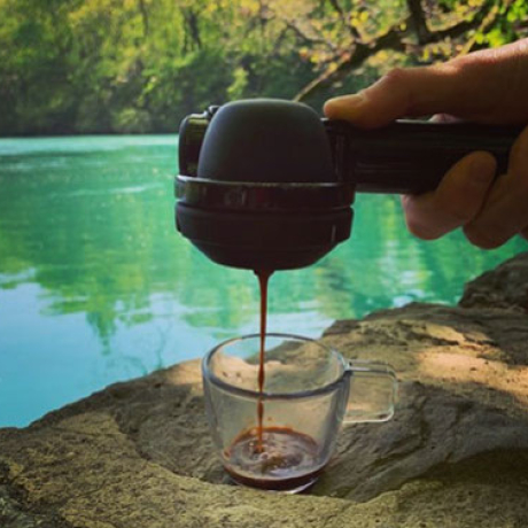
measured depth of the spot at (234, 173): 47.5 centimetres
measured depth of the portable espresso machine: 47.5 centimetres
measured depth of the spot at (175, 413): 68.5 centimetres
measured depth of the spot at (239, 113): 48.0 centimetres
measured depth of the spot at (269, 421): 60.5 centimetres
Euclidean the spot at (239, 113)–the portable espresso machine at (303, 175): 4.5 centimetres
